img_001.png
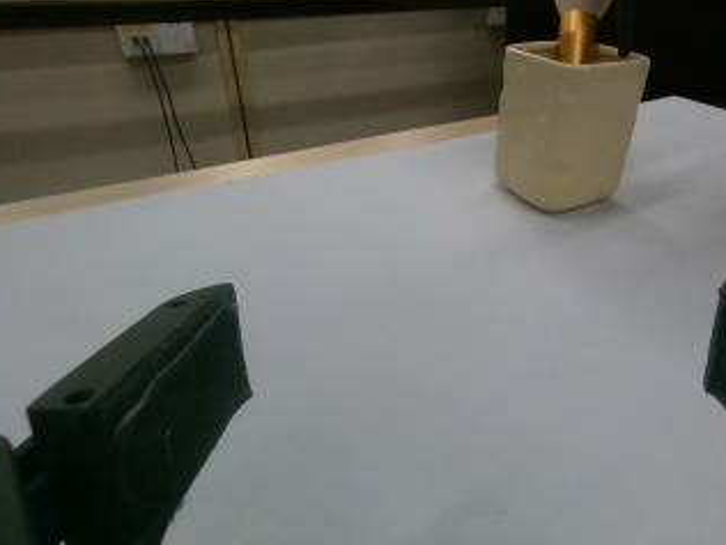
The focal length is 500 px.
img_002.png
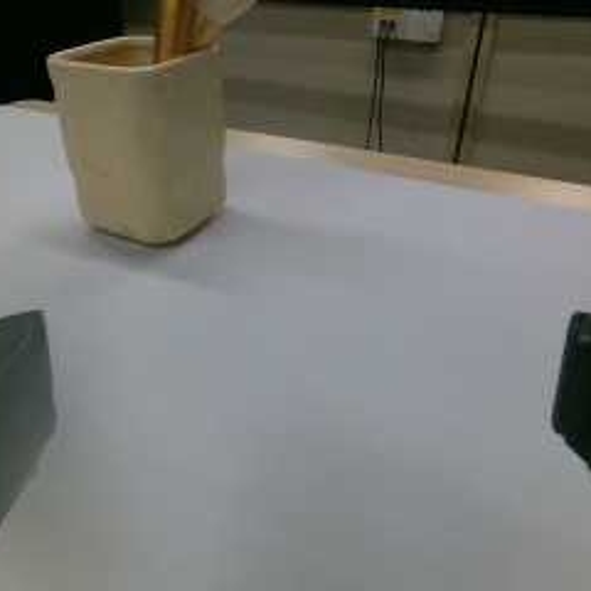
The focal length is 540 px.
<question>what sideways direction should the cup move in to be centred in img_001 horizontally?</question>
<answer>left</answer>
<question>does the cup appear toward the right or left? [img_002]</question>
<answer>left</answer>
